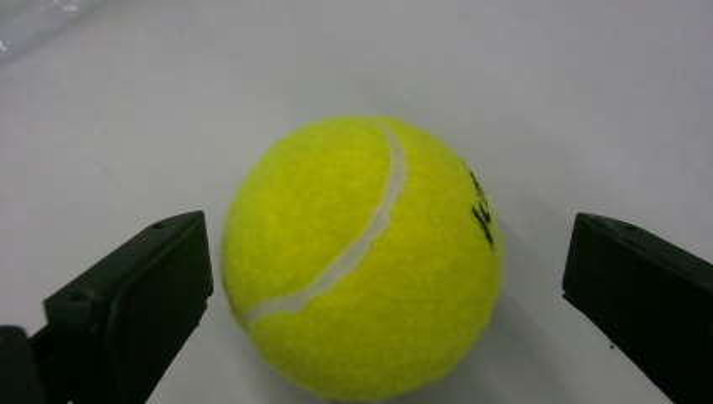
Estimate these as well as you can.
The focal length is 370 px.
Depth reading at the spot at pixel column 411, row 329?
6 cm.
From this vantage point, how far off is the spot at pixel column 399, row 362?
7 cm.
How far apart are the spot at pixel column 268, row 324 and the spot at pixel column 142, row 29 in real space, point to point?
16 cm.
